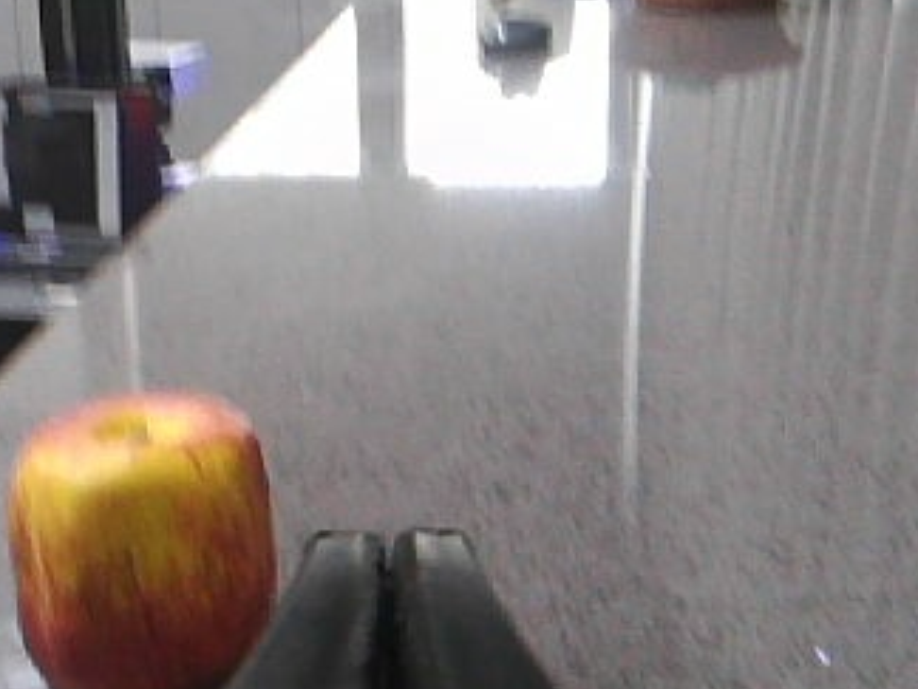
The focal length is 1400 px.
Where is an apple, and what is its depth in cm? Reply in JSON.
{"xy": [145, 545], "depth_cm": 32.8}
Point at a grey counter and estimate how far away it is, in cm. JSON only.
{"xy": [820, 387], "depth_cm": 55.6}
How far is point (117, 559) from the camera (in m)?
0.33
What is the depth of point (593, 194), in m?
0.86
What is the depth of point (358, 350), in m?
0.60
